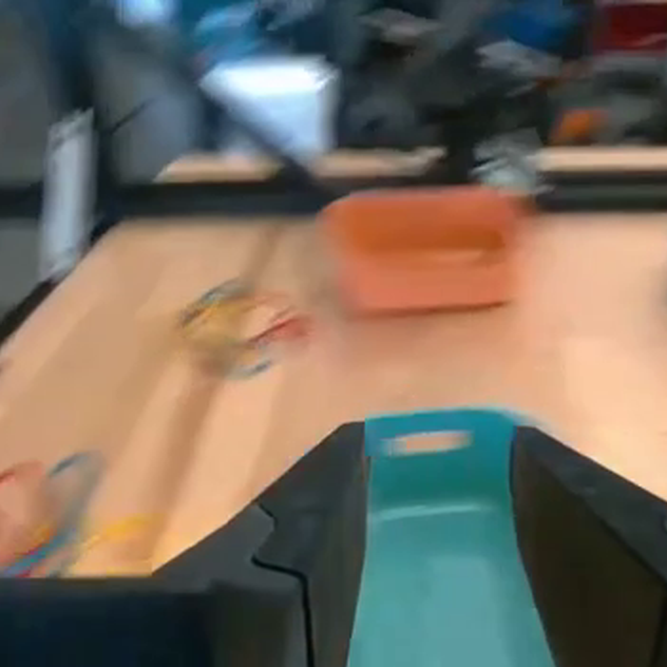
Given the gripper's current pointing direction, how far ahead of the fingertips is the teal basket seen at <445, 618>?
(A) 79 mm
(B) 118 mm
B
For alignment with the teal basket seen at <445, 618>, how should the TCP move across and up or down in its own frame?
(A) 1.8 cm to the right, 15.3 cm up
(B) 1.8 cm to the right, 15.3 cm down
B
